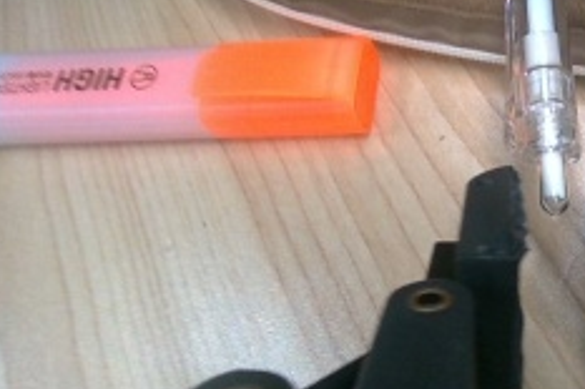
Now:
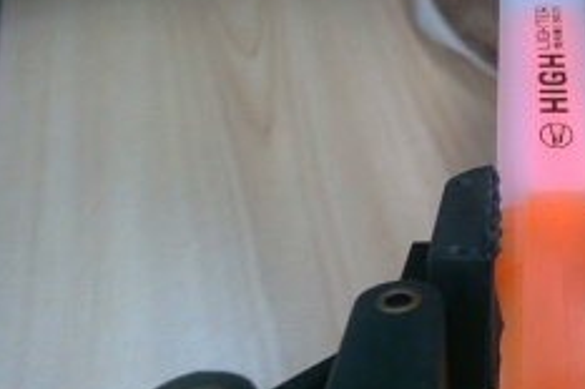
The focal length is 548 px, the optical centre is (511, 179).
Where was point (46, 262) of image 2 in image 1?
out of view
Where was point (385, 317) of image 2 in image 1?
on the gripper
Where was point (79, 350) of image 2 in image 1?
out of view
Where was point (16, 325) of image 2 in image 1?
out of view
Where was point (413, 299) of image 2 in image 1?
on the gripper
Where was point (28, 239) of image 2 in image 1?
out of view
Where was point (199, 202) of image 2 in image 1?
out of view
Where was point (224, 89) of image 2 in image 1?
out of view
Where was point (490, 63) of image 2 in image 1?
out of view
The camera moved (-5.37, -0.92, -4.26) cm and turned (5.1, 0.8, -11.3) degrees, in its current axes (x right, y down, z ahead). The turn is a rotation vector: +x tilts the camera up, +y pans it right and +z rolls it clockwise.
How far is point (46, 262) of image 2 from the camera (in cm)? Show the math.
Same point in image 1: out of view, so can't triangulate
Estimated depth ≈ 17.6 cm
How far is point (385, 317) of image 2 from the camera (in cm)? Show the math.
Same point in image 1: it moves with the camera, so can't triangulate
Estimated depth ≈ 6.5 cm
